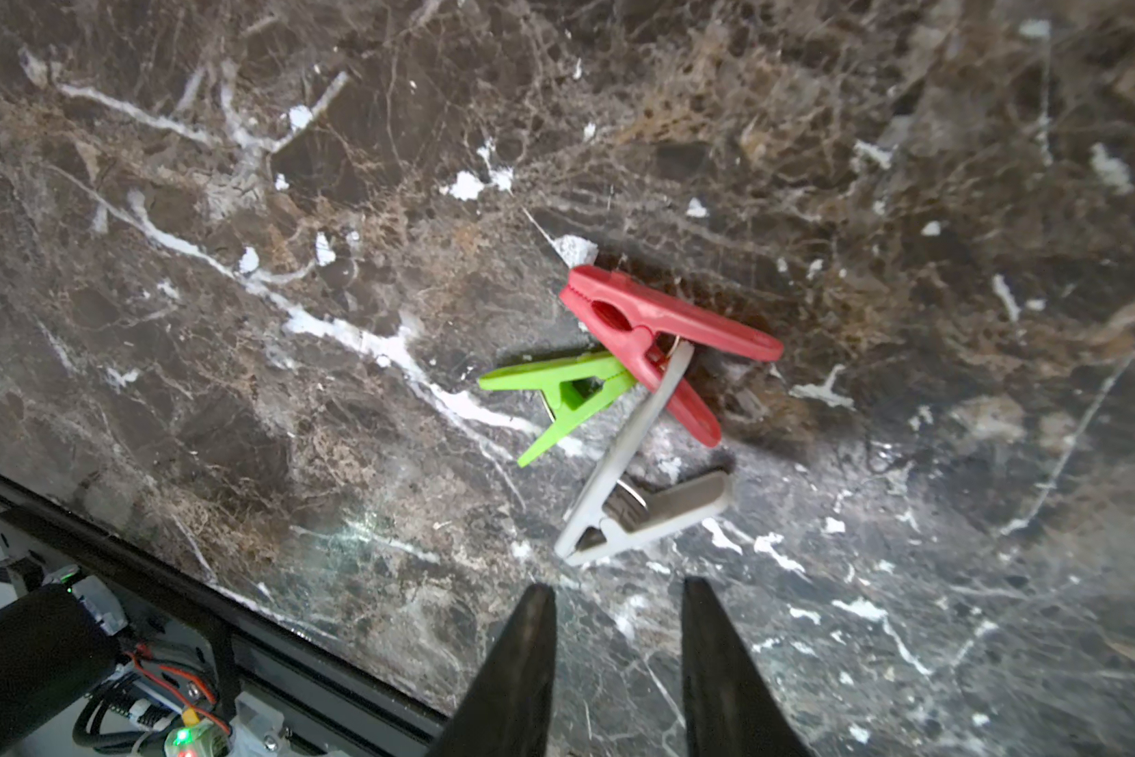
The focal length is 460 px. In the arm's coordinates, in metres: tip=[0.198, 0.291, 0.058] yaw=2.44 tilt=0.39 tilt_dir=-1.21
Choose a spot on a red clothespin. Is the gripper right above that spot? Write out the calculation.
Red clothespin: pixel (625, 314)
Going straight down, the gripper lands at: (666, 499)
Offset right in the image ≈ -0.011 m
Offset up in the image ≈ 0.050 m
Image right, in the arm's axes = (cos(yaw), sin(yaw)) = (cos(2.44), sin(2.44)) = (-0.764, 0.645)
Image up, in the arm's axes = (-sin(yaw), cos(yaw)) = (-0.645, -0.764)
Move = offset right × image right + offset up × image up = -0.011 × (-0.764, 0.645) + 0.050 × (-0.645, -0.764) = (-0.024, -0.045) m
New position = tip + move = (0.198, 0.291) + (-0.024, -0.045) = (0.174, 0.246) m
Length of the move = √((-0.024)² + (-0.045)²) = 0.051 m
Lined up (within 0.02 m)? 0.051 ≥ 0.02, so no
